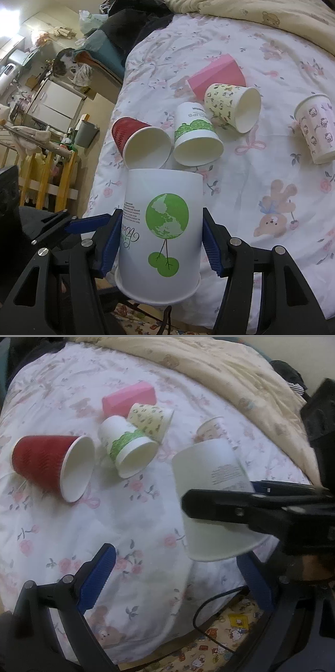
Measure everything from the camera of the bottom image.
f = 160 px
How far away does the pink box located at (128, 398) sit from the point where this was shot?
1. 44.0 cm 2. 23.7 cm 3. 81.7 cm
2
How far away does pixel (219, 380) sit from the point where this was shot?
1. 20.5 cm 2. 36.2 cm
2
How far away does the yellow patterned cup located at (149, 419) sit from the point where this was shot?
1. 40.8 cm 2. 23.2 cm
2
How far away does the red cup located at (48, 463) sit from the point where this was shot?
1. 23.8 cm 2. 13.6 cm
2
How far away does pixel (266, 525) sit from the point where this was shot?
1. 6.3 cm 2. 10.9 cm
1
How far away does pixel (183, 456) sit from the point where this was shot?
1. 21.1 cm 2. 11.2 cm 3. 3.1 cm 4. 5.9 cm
2
